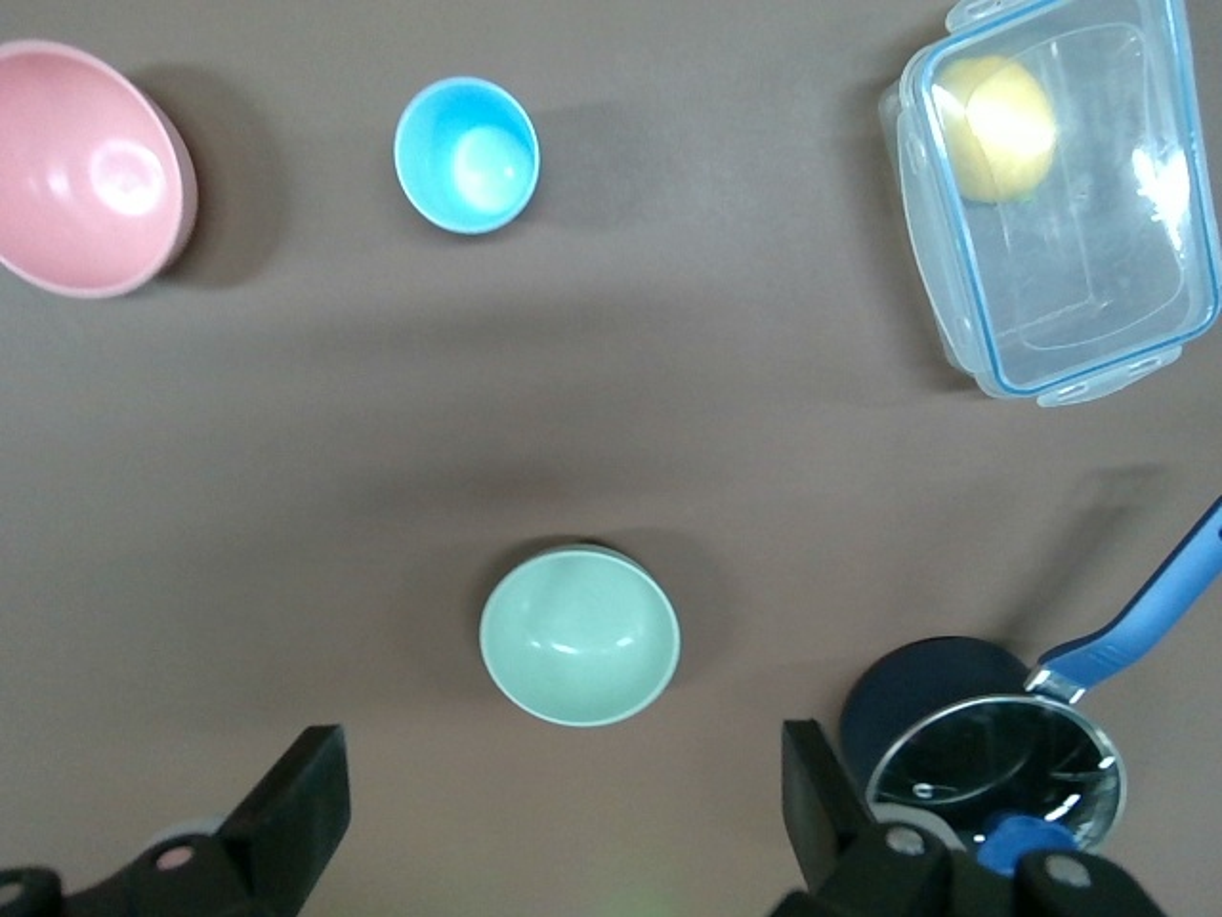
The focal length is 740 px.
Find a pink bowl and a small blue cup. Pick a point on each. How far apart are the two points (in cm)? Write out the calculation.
Pink bowl: pixel (100, 199), depth ≈ 46.0 cm
Small blue cup: pixel (464, 134), depth ≈ 45.2 cm
Difference in the image plane ≈ 23.5 cm
Depth difference = 46.0 − 45.2 = 0.8 cm
Straight-line distance = √(difference in the image plane² + depth difference²) = √(23.5² + 0.8²) = 23.5 cm
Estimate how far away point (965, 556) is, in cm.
54.1
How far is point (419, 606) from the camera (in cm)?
55.9
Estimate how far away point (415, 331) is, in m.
0.498
